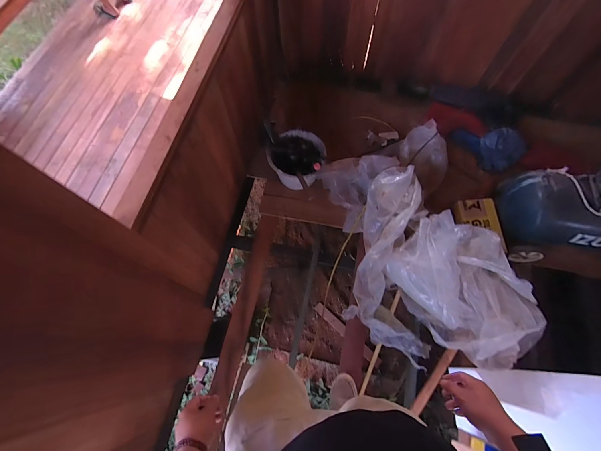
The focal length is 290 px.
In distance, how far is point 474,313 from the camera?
44.64 inches

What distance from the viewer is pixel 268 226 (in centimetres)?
146.8

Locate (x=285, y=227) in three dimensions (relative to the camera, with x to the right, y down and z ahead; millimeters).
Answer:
(-121, 19, 2379)

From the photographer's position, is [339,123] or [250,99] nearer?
[250,99]

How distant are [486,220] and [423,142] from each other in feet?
1.527

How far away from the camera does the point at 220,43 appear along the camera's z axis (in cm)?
104.4

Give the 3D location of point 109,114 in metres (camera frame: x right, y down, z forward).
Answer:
(-1.300, -0.750, 1.975)

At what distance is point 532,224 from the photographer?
1182 millimetres

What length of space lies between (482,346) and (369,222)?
64.3 centimetres

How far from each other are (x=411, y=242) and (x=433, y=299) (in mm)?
237

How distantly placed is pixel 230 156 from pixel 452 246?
1.007 meters

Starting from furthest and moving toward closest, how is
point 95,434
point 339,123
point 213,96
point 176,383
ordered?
point 339,123 → point 176,383 → point 213,96 → point 95,434

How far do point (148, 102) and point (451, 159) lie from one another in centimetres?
200.9

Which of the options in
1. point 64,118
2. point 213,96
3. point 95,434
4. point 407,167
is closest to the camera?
point 95,434

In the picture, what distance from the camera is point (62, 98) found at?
6.799 ft

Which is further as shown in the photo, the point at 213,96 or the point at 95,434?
the point at 213,96

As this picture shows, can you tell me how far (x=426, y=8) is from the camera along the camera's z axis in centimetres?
139.4

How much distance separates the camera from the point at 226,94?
113.9 centimetres

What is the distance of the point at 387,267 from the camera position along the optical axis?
122.4 centimetres

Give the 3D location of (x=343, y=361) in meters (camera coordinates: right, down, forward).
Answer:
(0.186, 0.583, 1.246)

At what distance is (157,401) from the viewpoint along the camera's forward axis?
3.476ft

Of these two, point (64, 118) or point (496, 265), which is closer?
point (496, 265)

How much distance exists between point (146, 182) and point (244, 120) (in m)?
0.734
